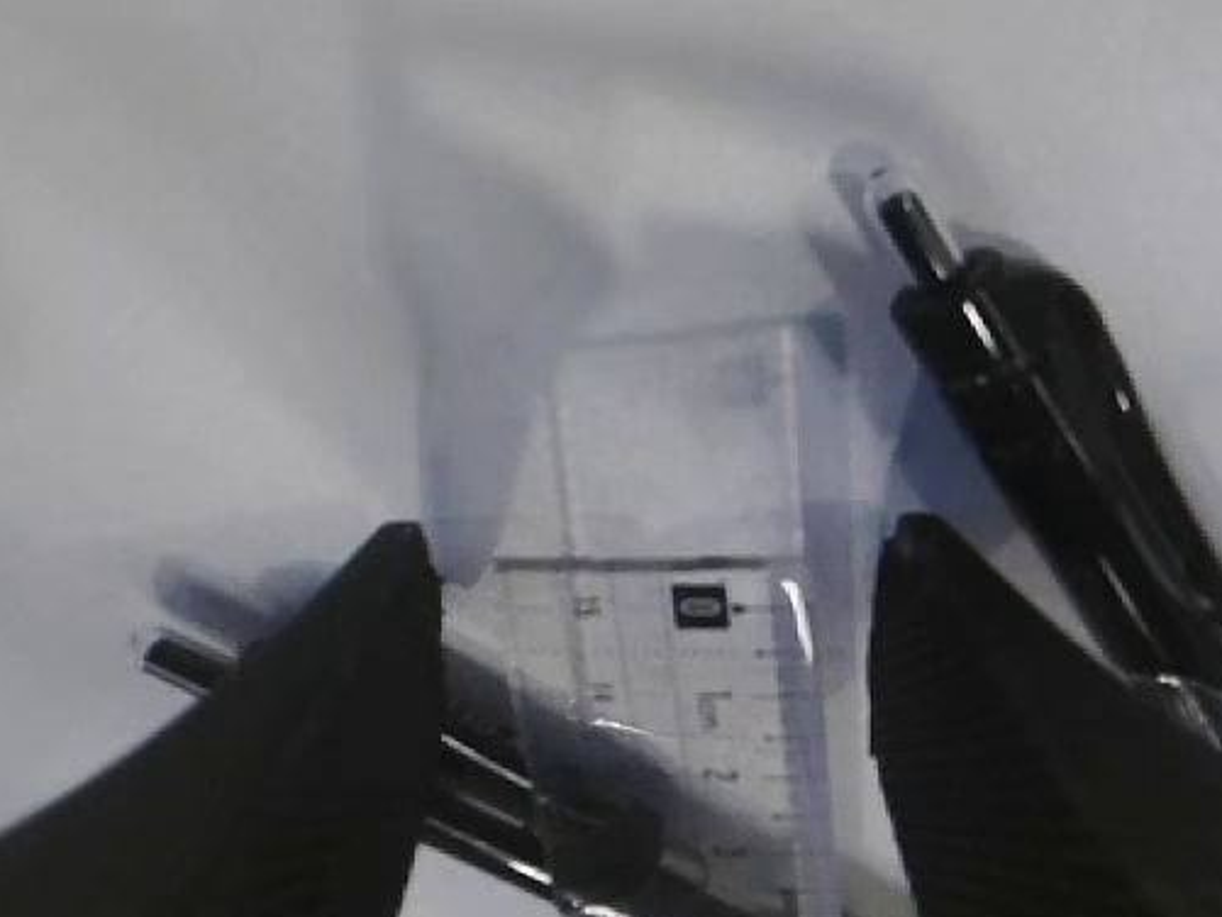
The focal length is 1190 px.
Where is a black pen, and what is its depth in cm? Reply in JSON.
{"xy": [1008, 335], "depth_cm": 10.5}
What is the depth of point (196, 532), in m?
0.131
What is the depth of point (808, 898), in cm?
12.8
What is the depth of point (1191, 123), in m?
0.107
